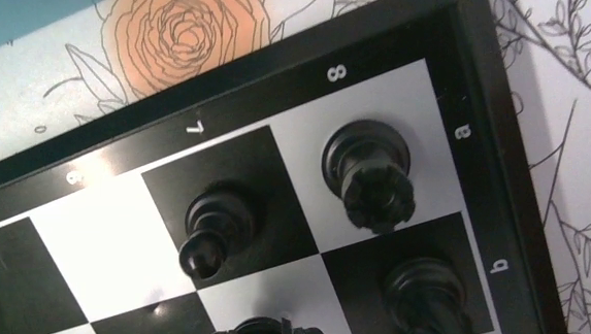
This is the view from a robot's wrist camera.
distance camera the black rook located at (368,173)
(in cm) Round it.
Roughly 7 cm from the viewpoint.
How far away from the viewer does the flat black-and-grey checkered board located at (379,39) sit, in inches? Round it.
The camera is 3 in from the flat black-and-grey checkered board located at (379,39).
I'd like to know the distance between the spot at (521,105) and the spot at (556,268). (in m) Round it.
approx 0.04 m
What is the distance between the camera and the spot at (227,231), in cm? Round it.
It's 9 cm away.
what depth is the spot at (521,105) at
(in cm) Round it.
Around 11 cm.
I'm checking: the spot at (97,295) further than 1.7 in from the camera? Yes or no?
Yes.
